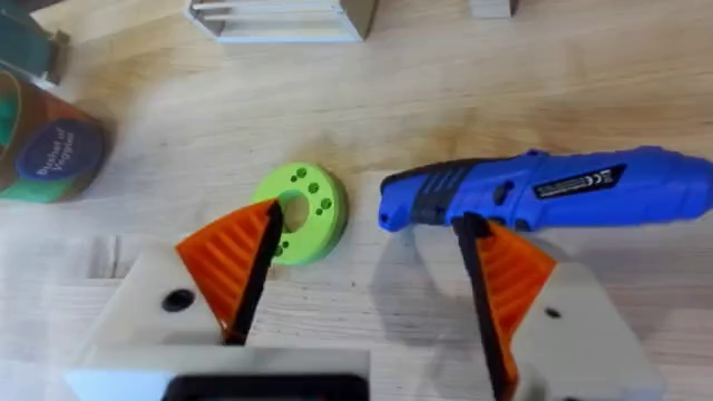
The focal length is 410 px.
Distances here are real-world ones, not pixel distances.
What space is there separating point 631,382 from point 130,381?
0.144 metres

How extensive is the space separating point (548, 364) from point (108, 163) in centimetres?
51.1

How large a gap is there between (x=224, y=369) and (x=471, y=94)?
11.02 inches

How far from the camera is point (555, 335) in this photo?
0.435 feet

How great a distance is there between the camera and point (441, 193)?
278mm

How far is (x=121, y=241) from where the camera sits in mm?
439

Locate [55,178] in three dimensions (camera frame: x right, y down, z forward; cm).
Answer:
(-33.1, -1.7, 43.9)

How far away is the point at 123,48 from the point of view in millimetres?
523

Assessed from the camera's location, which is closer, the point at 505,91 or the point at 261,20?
the point at 505,91

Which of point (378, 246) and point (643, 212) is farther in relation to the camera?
point (378, 246)

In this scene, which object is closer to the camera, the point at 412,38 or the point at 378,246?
the point at 378,246

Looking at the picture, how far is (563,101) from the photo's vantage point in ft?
0.977

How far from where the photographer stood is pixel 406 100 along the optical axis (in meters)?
0.347

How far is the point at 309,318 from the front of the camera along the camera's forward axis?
0.334 metres

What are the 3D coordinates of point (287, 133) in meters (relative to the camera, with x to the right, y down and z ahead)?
(-0.070, -0.059, 0.387)

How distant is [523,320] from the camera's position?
14.0 cm

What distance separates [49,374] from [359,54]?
46.5 cm
